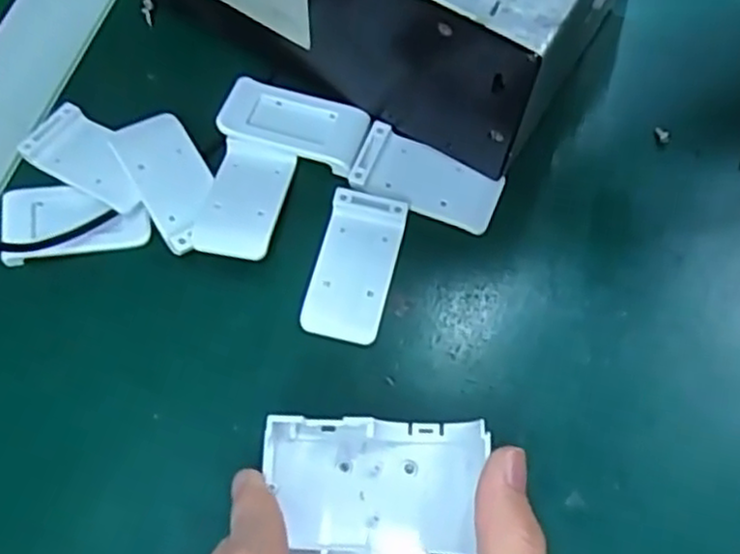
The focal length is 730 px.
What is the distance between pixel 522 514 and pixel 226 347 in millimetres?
117

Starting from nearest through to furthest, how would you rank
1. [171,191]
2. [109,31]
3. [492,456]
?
[492,456], [171,191], [109,31]

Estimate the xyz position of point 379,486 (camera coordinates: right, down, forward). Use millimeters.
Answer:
(3, 67, 231)

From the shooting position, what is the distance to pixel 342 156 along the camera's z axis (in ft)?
0.902

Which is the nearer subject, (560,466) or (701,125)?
(560,466)

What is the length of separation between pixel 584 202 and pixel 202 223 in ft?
0.475

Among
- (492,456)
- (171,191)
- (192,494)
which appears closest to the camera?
(492,456)

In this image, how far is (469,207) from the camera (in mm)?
273

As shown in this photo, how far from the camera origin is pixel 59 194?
0.903 feet

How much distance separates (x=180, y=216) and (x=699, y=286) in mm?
196

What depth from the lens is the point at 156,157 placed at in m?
0.273

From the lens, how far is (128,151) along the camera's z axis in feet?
0.893

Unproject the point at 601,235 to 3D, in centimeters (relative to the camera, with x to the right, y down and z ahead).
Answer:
(8.8, -1.6, 27.5)

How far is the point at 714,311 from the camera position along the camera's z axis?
277 millimetres

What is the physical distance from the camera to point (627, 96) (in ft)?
0.970

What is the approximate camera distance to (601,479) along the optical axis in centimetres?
24.2

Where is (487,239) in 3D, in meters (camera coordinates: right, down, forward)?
(0.044, -0.014, 0.271)

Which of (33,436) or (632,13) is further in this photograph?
(632,13)

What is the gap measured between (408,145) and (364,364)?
3.46 inches

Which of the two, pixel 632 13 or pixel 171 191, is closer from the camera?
pixel 171 191

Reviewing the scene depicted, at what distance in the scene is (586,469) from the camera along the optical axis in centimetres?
24.2

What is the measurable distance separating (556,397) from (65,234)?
0.184 meters

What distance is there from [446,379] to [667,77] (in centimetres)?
15.6
